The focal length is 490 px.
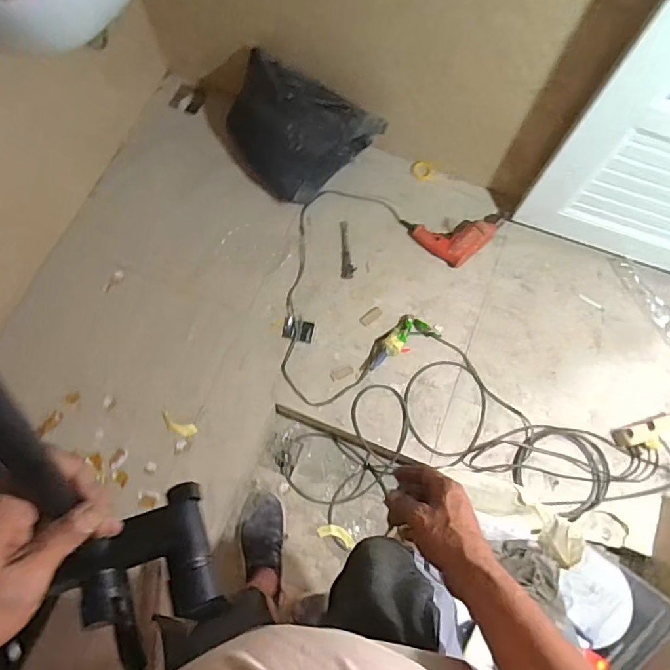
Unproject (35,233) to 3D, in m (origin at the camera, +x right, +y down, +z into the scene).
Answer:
(-0.807, -0.273, 1.323)

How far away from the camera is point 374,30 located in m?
1.230

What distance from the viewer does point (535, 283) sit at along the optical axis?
54.62 inches

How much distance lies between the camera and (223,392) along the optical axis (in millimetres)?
1294

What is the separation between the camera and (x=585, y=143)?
110.4 centimetres

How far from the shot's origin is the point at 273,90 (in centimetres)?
136.3

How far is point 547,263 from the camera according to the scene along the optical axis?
1416 millimetres

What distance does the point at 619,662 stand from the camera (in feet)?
3.599

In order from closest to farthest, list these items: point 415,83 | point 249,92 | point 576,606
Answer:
point 576,606 < point 415,83 < point 249,92

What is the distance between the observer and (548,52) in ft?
3.388

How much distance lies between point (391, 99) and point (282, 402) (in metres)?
0.887

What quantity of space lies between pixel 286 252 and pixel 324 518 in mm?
749

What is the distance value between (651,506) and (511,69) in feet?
3.630

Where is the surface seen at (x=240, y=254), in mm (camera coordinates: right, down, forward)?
(-274, -232, 1420)

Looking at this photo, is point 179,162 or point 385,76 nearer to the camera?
point 385,76

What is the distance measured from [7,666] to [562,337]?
154.1cm

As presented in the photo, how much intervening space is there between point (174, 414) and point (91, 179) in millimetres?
759

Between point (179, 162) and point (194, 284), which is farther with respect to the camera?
point (179, 162)

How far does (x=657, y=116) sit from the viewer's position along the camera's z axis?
980 mm

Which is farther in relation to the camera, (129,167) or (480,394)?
(129,167)

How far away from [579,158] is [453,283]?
43.3cm

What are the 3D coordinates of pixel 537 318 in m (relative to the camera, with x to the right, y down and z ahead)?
(0.561, -0.046, 1.357)

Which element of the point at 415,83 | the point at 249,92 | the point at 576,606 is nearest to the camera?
the point at 576,606
